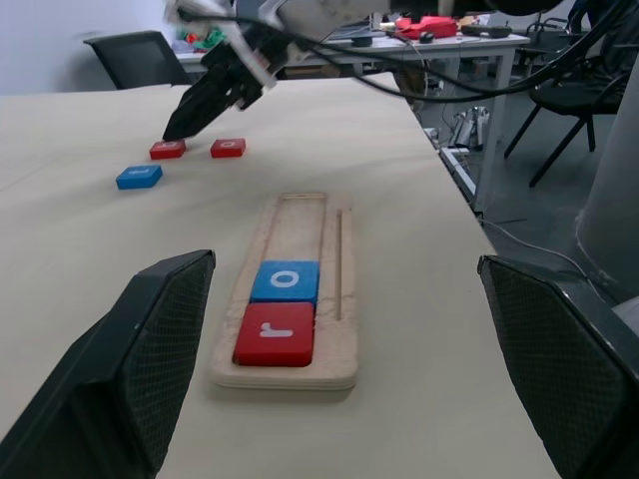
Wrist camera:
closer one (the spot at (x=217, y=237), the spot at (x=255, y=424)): the spot at (x=255, y=424)
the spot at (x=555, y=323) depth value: 7.1 cm
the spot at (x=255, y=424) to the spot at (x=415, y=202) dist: 21.1 cm
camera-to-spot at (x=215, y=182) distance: 34.6 cm
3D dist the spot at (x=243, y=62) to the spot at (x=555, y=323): 34.8 cm
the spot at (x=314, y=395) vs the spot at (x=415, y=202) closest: the spot at (x=314, y=395)
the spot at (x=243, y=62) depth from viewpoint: 34.9 cm
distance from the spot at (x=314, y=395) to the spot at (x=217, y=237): 14.2 cm
